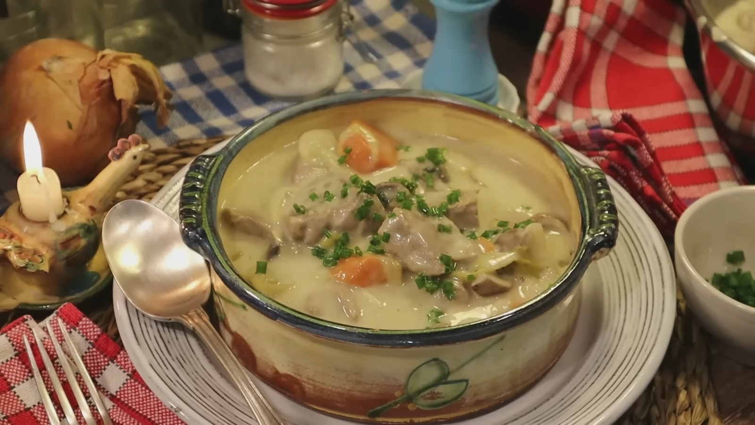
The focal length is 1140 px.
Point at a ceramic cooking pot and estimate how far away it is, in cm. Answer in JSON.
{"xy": [379, 353], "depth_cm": 48.5}
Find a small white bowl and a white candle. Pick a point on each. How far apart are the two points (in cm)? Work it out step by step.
Small white bowl: pixel (504, 90), depth ≈ 77.4 cm
White candle: pixel (37, 183), depth ≈ 56.6 cm
Gap across the image ≈ 26.4 cm
Depth gap = 77.4 − 56.6 = 20.8 cm
Distance = √(gap across the image² + depth gap²) = √(26.4² + 20.8²) = 33.6 cm
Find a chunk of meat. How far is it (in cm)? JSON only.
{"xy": [334, 218], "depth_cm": 57.6}
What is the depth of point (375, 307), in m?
0.536
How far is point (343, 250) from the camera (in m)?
0.559
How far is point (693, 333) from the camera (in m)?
0.580
